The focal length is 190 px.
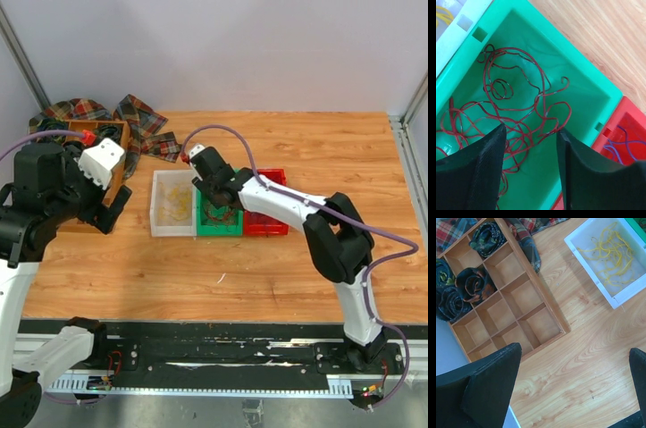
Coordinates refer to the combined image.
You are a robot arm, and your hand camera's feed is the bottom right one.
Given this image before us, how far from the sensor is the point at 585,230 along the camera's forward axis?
0.393m

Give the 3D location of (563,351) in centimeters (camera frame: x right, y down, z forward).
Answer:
(5.6, 7.2, 46.9)

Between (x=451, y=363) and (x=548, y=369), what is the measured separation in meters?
0.250

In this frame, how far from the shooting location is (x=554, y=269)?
19.47 inches

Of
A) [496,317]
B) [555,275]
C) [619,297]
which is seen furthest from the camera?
[496,317]

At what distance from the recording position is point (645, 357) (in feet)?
0.348

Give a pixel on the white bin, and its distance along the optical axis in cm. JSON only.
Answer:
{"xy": [631, 292], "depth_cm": 37.3}

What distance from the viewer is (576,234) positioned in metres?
0.394

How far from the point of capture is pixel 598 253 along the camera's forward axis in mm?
437

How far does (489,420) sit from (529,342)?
1.149ft

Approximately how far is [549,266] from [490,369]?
17.15 inches

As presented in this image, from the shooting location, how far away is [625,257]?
407 millimetres

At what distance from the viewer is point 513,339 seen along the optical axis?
521 mm

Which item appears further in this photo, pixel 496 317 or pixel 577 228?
pixel 496 317

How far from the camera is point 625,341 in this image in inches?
15.92

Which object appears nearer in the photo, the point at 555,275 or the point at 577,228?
the point at 577,228

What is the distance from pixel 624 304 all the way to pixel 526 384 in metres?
0.322

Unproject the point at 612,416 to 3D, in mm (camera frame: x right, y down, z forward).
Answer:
(163, 216, 407)
